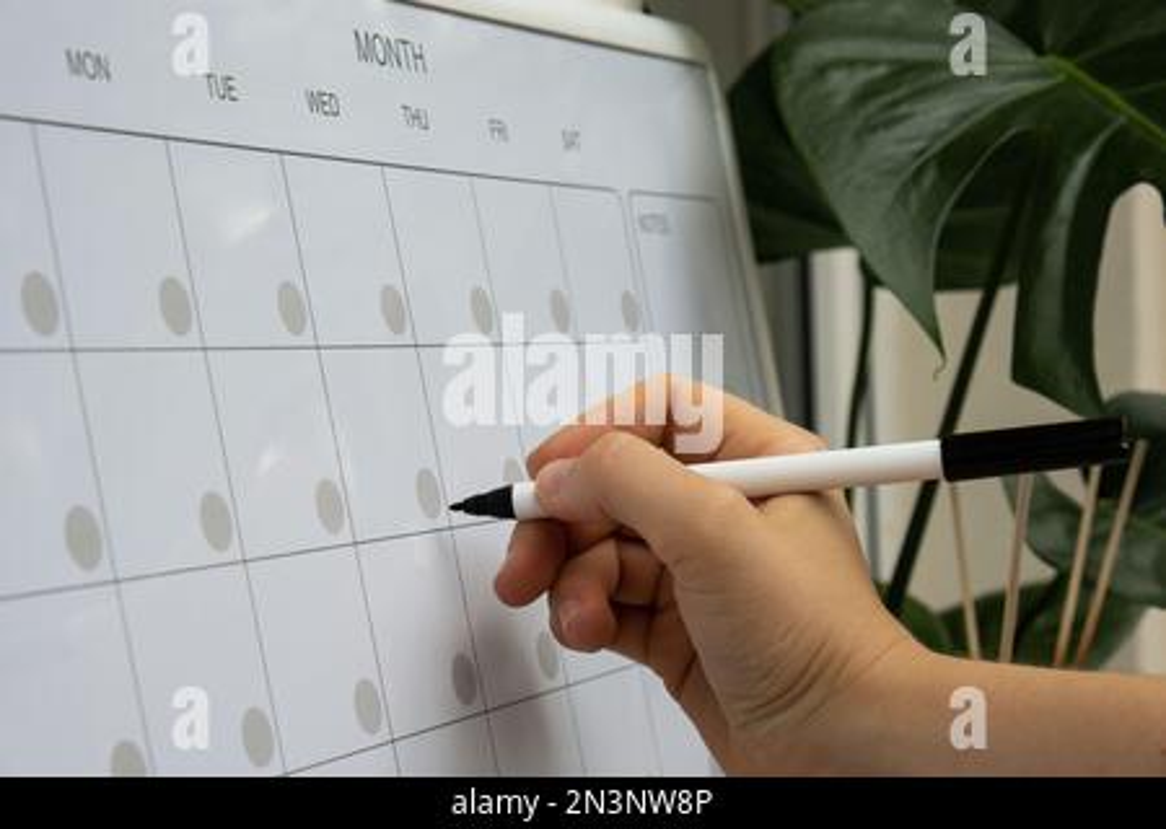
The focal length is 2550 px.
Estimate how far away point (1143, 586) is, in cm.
69.8
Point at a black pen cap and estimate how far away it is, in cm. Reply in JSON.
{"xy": [1035, 449], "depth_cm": 53.3}
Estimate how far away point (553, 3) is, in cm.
63.7
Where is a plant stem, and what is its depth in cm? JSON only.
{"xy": [960, 397], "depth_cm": 71.9}
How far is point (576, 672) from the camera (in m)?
0.603
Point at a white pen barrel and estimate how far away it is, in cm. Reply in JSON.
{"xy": [801, 472], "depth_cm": 54.7}
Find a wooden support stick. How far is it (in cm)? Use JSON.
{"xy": [1112, 553], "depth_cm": 68.0}
